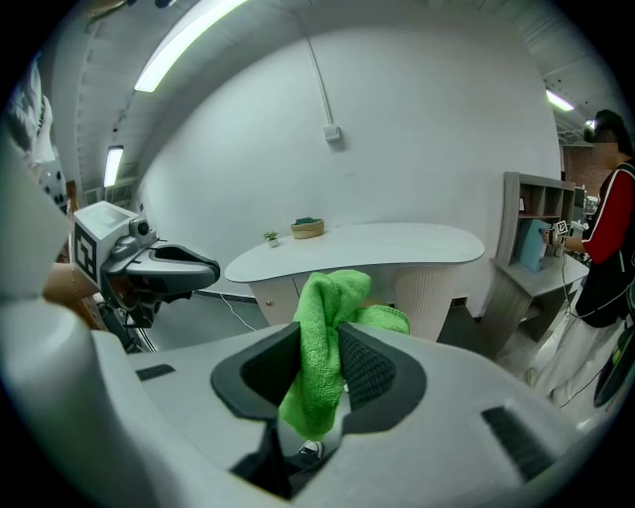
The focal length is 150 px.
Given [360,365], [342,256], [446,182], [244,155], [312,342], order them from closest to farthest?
[360,365], [312,342], [342,256], [446,182], [244,155]

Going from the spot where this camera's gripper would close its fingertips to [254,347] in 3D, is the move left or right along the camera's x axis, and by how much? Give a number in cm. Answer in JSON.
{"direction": "left", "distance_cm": 2.5}

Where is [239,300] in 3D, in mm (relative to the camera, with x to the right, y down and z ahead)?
(-988, 630, 1692)

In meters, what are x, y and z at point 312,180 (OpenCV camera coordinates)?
(-0.042, -0.457, 0.923)

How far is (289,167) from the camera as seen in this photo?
0.928m

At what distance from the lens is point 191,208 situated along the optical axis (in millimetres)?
1380

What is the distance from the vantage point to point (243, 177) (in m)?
1.049

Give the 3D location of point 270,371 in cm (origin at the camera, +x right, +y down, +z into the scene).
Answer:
(-2.5, 6.4, 6.4)

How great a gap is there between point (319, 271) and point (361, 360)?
43.9 cm

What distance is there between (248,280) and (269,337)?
0.525 metres

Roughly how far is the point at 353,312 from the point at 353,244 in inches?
21.74

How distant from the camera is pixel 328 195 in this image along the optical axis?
93.3 cm

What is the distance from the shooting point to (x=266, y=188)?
103.3cm

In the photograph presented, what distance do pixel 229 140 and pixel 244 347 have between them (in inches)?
57.95

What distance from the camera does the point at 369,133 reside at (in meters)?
0.713

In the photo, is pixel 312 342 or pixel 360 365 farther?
pixel 312 342

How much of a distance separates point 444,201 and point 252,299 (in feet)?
6.446

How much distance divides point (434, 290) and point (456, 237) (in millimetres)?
241

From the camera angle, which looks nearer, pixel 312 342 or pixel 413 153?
pixel 312 342

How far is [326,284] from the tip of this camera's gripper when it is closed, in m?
0.030

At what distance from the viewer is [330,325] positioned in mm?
105

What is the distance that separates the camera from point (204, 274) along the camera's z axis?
14.2 cm

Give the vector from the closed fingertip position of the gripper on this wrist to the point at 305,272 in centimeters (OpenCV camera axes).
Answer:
(-4.0, 2.6, 41.2)

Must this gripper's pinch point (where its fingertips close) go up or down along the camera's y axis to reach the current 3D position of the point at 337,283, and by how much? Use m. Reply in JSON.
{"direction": "up", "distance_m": 0.025}

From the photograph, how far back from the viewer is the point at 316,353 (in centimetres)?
8.8

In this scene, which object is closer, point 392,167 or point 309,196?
point 392,167

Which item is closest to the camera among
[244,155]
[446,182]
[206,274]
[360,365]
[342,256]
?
[360,365]
